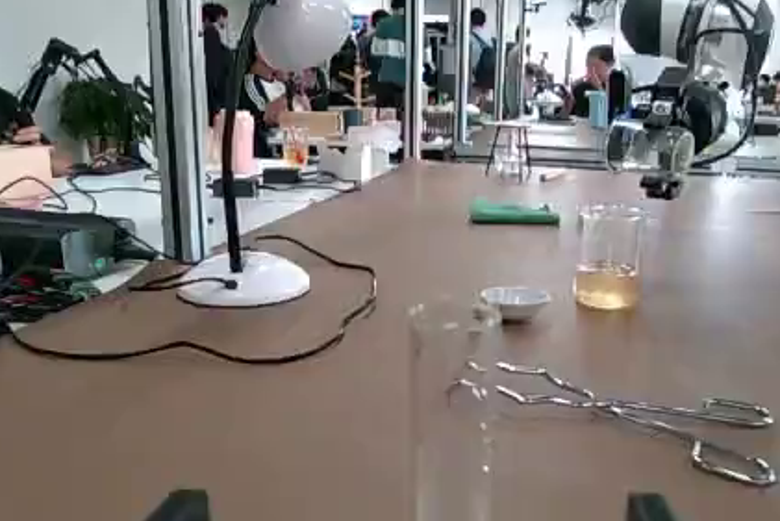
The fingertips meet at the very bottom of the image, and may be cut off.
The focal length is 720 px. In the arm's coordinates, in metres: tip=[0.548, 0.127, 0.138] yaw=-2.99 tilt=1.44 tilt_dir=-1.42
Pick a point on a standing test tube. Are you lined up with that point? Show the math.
Standing test tube: pixel (452, 484)
Spot straight below the gripper: (422, 503)
Offset right in the image: about 0.007 m
Offset up in the image: about -0.003 m
Image right, in the arm's axes = (cos(yaw), sin(yaw)) = (cos(-2.99), sin(-2.99)) = (-0.989, -0.151)
Image up, in the arm's axes = (-sin(yaw), cos(yaw)) = (0.151, -0.989)
Move = offset right * image right + offset up * image up = 0.007 * (-0.989, -0.151) + (-0.003) * (0.151, -0.989) = (-0.007, 0.002) m
Target = tip + move = (0.548, 0.127) + (-0.007, 0.002) = (0.541, 0.129) m
Length of the move = sqrt((-0.007)^2 + 0.002^2) = 0.007 m
Lined up (within 0.02 m)? 0.007 < 0.02, so yes
